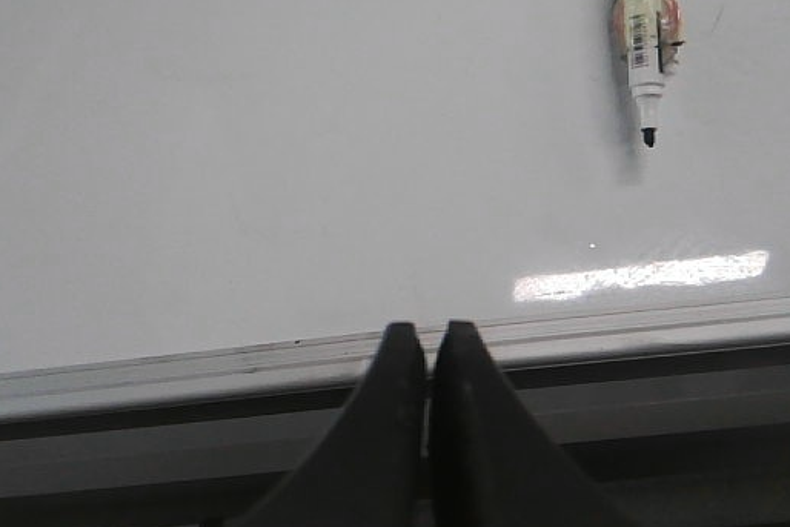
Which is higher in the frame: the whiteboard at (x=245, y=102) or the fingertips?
the whiteboard at (x=245, y=102)
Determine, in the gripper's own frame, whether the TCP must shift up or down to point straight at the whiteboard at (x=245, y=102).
down
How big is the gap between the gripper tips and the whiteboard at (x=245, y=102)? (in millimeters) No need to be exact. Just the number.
260
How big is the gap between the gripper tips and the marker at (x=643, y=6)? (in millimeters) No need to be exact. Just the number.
253
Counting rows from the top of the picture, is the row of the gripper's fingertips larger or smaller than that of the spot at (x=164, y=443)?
smaller
